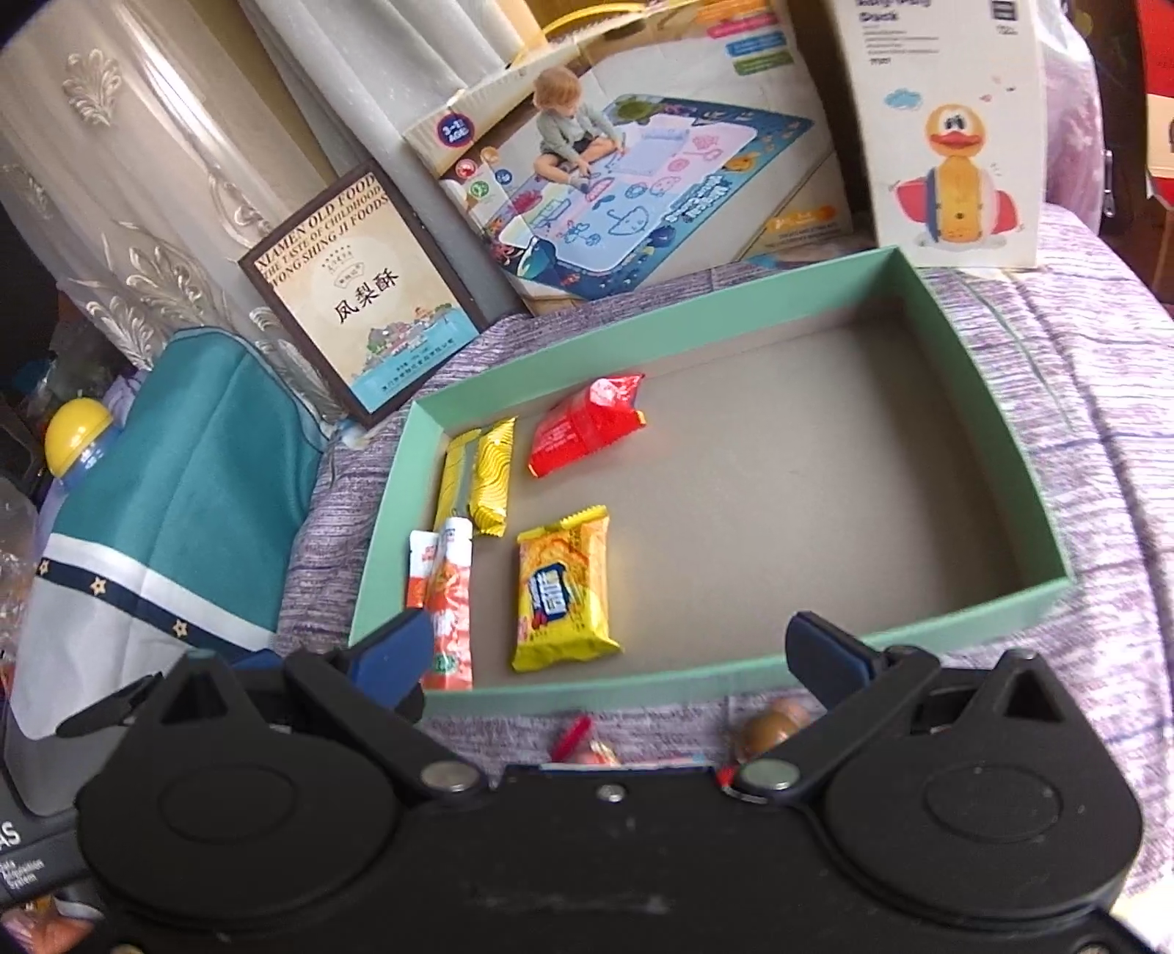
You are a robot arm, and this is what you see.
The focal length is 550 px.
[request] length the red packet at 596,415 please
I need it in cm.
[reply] 8 centimeters.
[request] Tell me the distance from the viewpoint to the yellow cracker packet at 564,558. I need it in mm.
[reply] 309 millimeters.
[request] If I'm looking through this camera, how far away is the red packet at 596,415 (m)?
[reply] 0.35 meters.
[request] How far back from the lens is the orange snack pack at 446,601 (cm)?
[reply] 33 centimeters.
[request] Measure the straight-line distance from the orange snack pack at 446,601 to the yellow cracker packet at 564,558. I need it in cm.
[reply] 9 centimeters.
